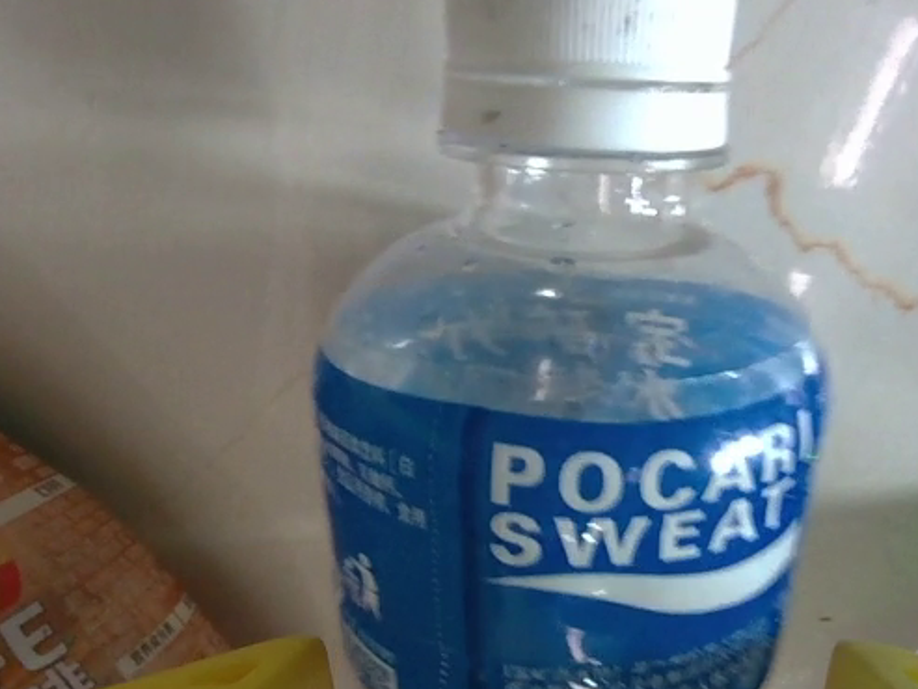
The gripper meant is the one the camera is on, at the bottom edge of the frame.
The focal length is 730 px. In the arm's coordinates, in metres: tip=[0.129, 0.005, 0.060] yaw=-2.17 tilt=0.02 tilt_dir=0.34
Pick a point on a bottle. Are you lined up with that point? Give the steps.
Bottle: pixel (621, 546)
Going straight down, the gripper lands at: (580, 677)
Offset right in the image: about 0.003 m
Offset up in the image: about 0.025 m
Image right, in the arm's axes = (cos(yaw), sin(yaw)) = (cos(-2.17), sin(-2.17)) = (-0.564, -0.826)
Image up, in the arm's axes = (-sin(yaw), cos(yaw)) = (0.826, -0.564)
Move = offset right * image right + offset up * image up = 0.003 * (-0.564, -0.826) + 0.025 * (0.826, -0.564) = (0.019, -0.017) m
New position = tip + move = (0.129, 0.005) + (0.019, -0.017) = (0.148, -0.012) m
Length of the move = sqrt(0.019^2 + (-0.017)^2) = 0.025 m
Lined up (within 0.02 m)? 0.025 >= 0.02, so no
